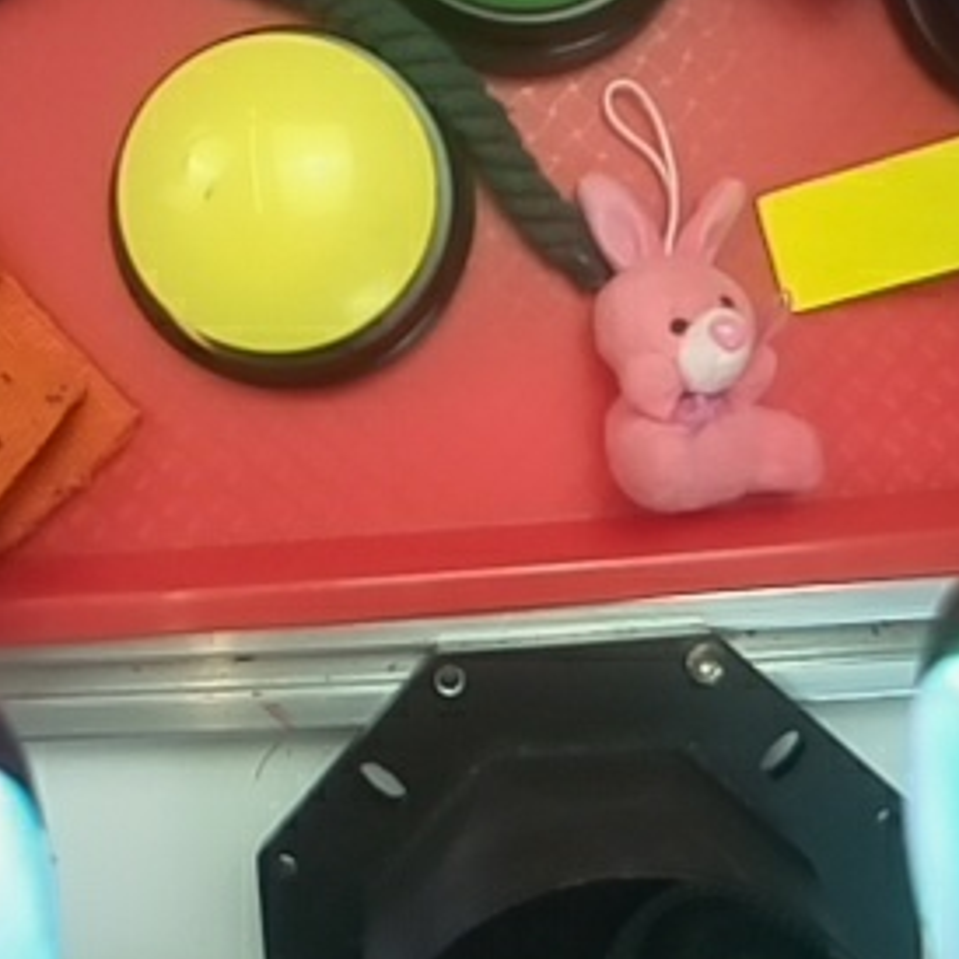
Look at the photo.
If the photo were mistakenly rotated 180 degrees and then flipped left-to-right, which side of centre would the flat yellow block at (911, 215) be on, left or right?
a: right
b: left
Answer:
a
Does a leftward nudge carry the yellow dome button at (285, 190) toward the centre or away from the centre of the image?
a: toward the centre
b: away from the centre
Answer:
b
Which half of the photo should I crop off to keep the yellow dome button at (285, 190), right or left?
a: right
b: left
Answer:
a
